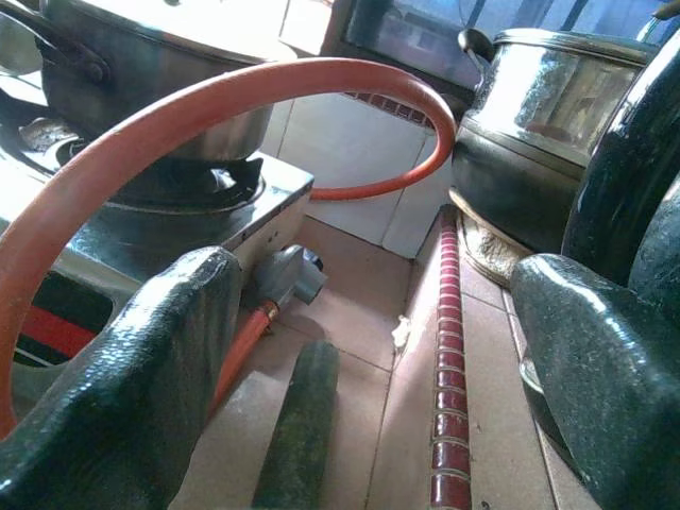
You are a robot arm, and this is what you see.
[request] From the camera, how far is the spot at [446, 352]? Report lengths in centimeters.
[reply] Approx. 27.8 centimeters.
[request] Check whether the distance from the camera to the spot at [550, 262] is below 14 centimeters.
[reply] Yes.
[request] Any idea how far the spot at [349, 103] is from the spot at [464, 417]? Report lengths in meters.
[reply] Approx. 0.468 meters.
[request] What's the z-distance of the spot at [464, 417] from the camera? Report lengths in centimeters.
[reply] Approx. 22.6 centimeters.
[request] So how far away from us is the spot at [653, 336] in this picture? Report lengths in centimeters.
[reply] Approx. 6.5 centimeters.
